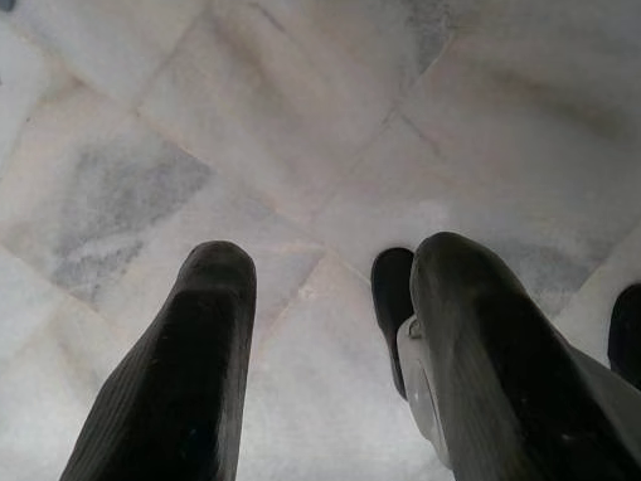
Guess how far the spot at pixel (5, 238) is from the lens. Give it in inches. 26.4 inches
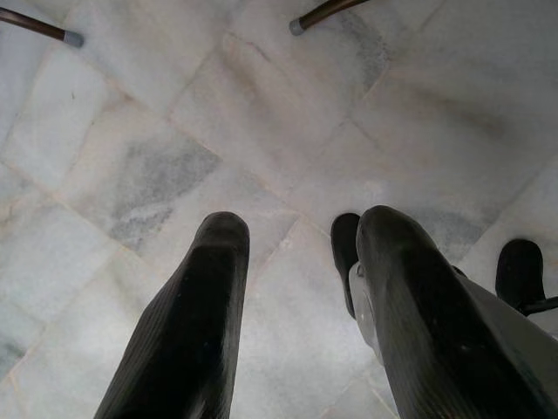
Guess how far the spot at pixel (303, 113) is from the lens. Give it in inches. 25.1 inches
